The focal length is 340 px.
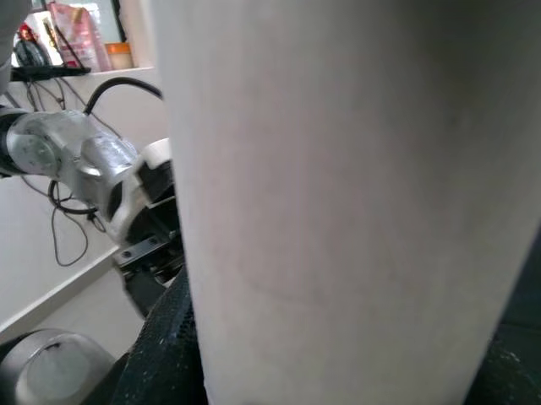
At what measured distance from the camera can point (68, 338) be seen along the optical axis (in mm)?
319

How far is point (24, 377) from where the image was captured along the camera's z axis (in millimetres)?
288

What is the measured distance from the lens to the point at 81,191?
28.3cm

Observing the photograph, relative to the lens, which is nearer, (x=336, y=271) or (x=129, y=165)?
(x=336, y=271)

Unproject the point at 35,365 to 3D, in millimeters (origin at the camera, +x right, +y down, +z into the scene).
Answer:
(-202, 143, 293)

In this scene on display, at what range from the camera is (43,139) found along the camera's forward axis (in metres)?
0.296

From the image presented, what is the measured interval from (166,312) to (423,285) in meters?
0.049

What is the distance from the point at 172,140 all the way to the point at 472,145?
46 mm

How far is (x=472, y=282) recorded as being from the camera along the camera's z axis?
0.175 feet

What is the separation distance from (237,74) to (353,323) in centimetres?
4.2

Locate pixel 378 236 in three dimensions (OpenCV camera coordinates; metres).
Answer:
(0.015, 0.005, 0.049)

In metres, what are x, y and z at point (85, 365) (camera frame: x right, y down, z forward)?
(-0.172, 0.155, 0.317)

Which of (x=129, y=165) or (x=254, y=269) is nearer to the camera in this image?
(x=254, y=269)

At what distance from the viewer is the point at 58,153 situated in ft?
0.956

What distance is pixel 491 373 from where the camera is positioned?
6.5cm

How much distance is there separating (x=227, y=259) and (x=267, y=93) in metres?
0.028

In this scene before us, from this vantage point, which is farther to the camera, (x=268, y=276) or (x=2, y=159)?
(x=2, y=159)

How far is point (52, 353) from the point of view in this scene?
0.998ft

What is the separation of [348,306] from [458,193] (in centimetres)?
2.3

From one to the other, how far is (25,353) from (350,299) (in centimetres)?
35.5

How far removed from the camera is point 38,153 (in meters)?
0.301
